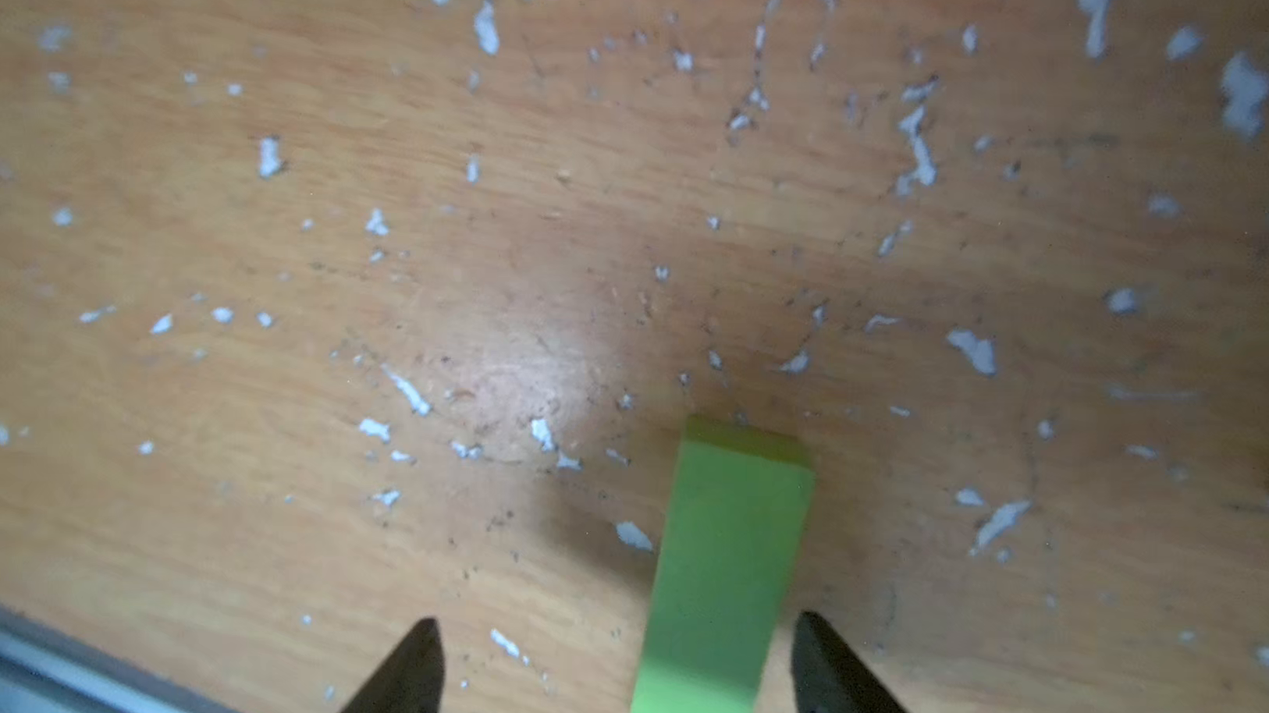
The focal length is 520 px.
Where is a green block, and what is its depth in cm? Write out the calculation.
Position in the image: (745, 478)
Edges: (653, 594), (775, 622)
Span in the image = √((775 − 653)² + (622 − 594)²) = 125 px
Actual span ≈ 2.4 cm
Distance from the camera = focal length × actual span ÷ span in the image = 520 × 2.4 ÷ 125 = 10.0 cm
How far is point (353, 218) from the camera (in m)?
0.115
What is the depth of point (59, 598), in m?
0.165
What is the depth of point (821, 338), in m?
0.100
